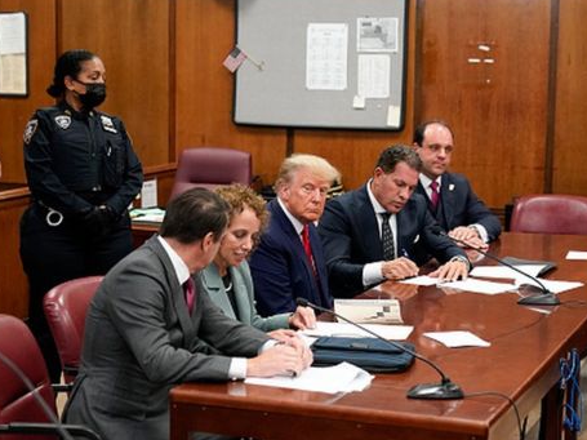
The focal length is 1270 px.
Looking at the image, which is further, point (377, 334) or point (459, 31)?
point (459, 31)

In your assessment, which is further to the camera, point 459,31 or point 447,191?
point 459,31

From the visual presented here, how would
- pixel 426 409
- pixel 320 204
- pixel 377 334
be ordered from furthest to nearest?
1. pixel 320 204
2. pixel 377 334
3. pixel 426 409

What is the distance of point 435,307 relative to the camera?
4497 mm

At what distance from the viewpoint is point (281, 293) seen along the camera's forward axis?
448cm

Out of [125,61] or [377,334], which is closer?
[377,334]

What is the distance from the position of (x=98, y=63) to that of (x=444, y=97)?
3.13 meters

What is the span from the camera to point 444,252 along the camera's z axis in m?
5.57

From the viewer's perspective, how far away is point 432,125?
20.7 ft

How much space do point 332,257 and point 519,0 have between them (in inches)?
127

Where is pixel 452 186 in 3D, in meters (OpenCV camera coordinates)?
(0.80, -0.17, 6.42)

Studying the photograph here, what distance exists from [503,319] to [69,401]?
5.19 feet

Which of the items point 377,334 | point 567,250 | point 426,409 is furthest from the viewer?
point 567,250

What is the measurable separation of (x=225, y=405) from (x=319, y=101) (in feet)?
17.6

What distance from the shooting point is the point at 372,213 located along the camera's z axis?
537cm

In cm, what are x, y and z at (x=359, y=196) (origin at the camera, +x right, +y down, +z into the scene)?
(28, -10, 539)

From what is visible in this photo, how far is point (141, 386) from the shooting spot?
340 centimetres

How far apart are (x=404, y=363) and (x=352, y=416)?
436 mm

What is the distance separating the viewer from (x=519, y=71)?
7.88 meters

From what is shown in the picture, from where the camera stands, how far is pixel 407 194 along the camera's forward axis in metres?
5.30

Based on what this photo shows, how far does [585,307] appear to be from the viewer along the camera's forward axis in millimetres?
4510

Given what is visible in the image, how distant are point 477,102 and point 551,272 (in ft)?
9.26

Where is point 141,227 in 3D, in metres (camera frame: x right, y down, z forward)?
(-0.85, 0.04, 7.09)
